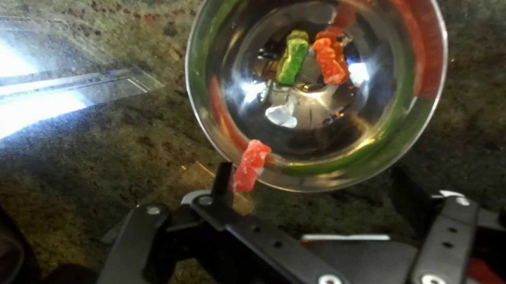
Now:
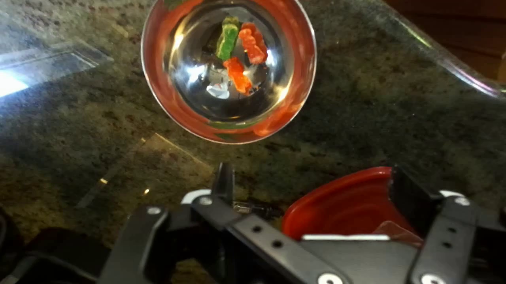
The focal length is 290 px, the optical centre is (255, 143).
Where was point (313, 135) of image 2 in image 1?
hidden
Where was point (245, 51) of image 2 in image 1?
[321, 66]
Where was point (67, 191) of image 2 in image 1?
[90, 225]
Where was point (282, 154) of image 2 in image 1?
[355, 207]
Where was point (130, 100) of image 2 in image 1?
[169, 125]
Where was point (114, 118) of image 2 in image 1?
[149, 145]
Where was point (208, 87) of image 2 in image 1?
[268, 111]
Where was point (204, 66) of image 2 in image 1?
[266, 83]
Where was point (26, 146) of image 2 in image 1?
[53, 170]
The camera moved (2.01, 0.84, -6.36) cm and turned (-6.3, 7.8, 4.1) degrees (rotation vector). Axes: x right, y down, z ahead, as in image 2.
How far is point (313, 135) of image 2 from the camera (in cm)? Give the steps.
In image 1: hidden, so can't triangulate
Estimated depth ≈ 28.5 cm
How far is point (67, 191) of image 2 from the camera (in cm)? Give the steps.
In image 1: (90, 225)
Lens distortion: small
With the camera's turn undone = (90, 225) rotated by (6.3, -7.8, -4.1) degrees = (45, 211)
Disparity in x = 45 − 67 = -22 px
Pixels from centre = 45 − 255 = -210 px
Depth = (focal length × move right − pixels from centre × move ahead) ÷ disparity = (290 × 2.01 − (-210) × (-6.36)) ÷ (-22) = (582.9 − 1335.6) ÷ (-22) = -752.7 ÷ (-22) = 34.2 cm
